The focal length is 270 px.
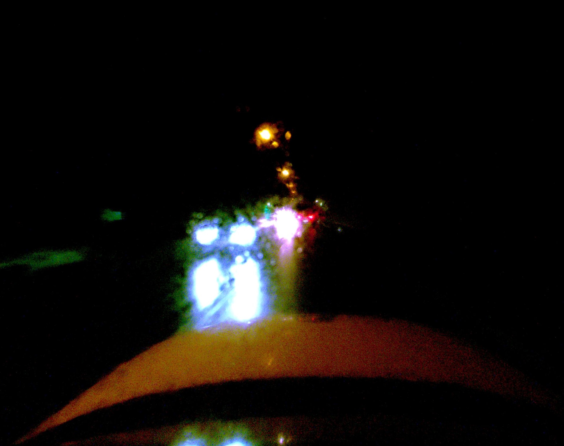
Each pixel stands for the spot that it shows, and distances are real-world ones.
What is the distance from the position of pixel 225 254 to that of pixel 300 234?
54.6 feet

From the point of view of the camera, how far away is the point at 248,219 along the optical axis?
1303 centimetres

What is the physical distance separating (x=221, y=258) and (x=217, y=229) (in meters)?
1.30

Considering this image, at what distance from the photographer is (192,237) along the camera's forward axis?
15.8 metres

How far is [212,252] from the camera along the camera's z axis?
1285 cm

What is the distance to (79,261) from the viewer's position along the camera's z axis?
837 cm

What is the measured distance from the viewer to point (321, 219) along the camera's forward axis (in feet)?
94.6

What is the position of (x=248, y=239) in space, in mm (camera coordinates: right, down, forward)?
(-1557, 772, 13146)

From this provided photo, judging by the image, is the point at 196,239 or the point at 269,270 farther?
the point at 196,239

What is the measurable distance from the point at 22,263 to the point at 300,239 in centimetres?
2337

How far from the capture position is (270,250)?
36.5 feet

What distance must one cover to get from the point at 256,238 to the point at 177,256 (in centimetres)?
367

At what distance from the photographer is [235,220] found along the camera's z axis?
12.9 m

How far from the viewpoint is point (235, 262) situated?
12838mm

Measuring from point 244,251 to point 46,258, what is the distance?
677 centimetres

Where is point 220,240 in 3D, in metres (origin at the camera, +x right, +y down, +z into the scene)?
(-2.82, 0.80, 12.91)

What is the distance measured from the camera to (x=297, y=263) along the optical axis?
8.34m

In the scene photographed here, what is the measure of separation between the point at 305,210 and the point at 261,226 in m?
16.1

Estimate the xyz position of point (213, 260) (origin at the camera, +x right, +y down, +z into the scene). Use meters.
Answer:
(-3.00, 1.64, 12.56)
